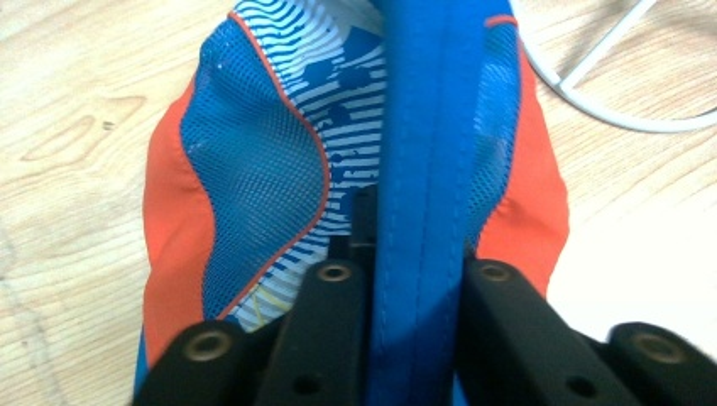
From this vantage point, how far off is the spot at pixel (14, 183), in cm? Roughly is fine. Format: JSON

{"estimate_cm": 17}

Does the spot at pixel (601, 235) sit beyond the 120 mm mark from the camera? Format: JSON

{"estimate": true}

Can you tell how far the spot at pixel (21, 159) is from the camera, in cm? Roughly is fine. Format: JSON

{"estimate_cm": 17}

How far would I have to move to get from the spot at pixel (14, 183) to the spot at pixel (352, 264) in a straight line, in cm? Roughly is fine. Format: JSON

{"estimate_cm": 18}

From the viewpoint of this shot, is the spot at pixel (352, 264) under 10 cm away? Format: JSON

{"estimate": true}

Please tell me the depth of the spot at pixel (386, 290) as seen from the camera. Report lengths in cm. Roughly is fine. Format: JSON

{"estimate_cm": 7}

